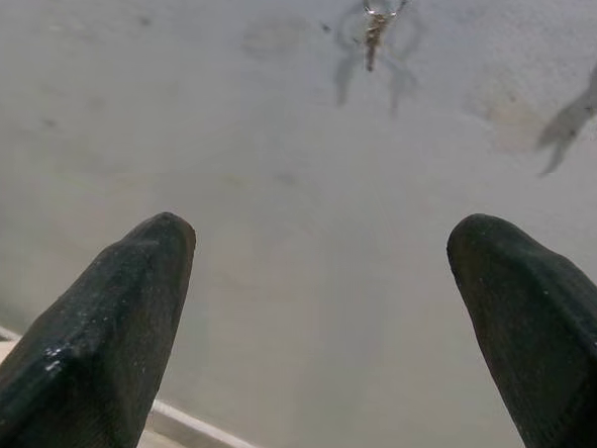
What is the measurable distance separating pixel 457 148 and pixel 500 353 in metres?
0.448

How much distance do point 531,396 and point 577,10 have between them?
0.473 m

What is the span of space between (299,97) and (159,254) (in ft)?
1.574

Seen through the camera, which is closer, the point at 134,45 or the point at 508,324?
the point at 508,324

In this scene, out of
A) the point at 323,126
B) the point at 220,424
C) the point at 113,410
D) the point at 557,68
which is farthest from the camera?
the point at 220,424

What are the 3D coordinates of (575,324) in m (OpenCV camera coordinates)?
(0.042, 0.015, 0.062)

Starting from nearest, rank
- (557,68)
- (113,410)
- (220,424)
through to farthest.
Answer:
(113,410)
(557,68)
(220,424)

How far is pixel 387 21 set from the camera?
1.497 ft

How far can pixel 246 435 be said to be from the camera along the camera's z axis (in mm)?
857

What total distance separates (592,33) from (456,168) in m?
0.183

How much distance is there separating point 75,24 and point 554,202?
70.3cm

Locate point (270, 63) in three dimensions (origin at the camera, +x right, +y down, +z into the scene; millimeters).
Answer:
(-37, -208, 523)

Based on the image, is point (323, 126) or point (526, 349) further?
point (323, 126)

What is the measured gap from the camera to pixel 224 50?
539mm

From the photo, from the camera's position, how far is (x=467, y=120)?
0.472 m

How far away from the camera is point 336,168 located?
54.6 cm

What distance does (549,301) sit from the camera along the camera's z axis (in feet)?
0.221

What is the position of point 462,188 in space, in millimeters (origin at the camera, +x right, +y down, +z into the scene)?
(201, -44, 503)

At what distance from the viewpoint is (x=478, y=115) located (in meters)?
0.466

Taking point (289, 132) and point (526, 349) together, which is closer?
point (526, 349)

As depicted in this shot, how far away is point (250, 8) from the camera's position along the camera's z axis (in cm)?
50.7

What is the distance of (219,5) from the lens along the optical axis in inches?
20.43

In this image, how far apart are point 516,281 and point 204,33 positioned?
1.841 feet
